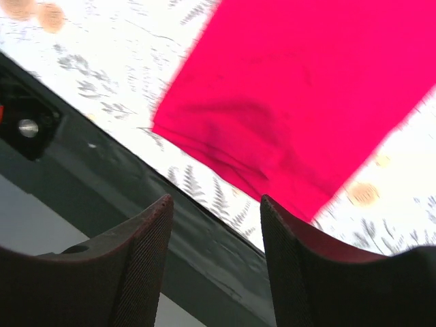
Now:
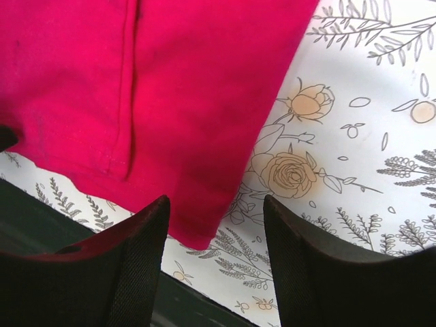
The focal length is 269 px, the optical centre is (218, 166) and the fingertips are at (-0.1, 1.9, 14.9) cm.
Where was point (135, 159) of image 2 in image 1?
[279, 168]
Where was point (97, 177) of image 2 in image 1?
[246, 173]
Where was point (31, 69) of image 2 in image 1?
[224, 94]
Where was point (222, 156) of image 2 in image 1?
[332, 177]
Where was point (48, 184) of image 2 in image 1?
[183, 169]
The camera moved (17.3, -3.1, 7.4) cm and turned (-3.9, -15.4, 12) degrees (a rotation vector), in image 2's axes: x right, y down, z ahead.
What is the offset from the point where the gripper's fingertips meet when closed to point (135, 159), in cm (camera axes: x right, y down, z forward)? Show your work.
Match in image 1: (279, 168)
Lens distortion: small
Without the rotation = (279, 168) rotated by (3.9, 15.4, -12) degrees = (359, 127)
Disparity in x = 359 − 135 = 224 px
Pixels from centre = 359 − 218 = 141 px
Depth = (focal length × move right − pixels from centre × move ahead) / disparity = (269 × 17.3 − 141 × 7.4) / 224 = (4653.7 − 1043.4) / 224 = 3610.3 / 224 = 16.1 cm
Right of the camera = (x − centre x) × depth / focal length = (135 − 218) × 16.1 / 269 = -5.0 cm
Down from the camera = (y − centre y) × depth / focal length = (159 − 166) × 16.1 / 269 = -0.4 cm
From the fingertips = (right, down, depth) − fingertips = (-5.0, -0.4, 16.1) − (-0.1, 1.9, 14.9) = (-4.9, -2.3, 1.2) cm
Between the fingers? no
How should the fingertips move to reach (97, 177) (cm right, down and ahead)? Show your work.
Match in image 1: (246, 173)
Lens distortion: small
Without the rotation = (246, 173) rotated by (3.9, 15.4, -12) degrees = (322, 140)
Disparity in x = 322 − 97 = 225 px
Pixels from centre = 322 − 218 = 104 px
Depth = (focal length × move right − pixels from centre × move ahead) / disparity = (269 × 17.3 − 104 × 7.4) / 225 = (4653.7 − 769.6) / 225 = 3884.1 / 225 = 17.3 cm
Right of the camera = (x − centre x) × depth / focal length = (97 − 218) × 17.3 / 269 = -7.8 cm
Down from the camera = (y − centre y) × depth / focal length = (177 − 166) × 17.3 / 269 = 0.7 cm
From the fingertips = (right, down, depth) − fingertips = (-7.8, 0.7, 17.3) − (-0.1, 1.9, 14.9) = (-7.7, -1.2, 2.4) cm
Between the fingers? no
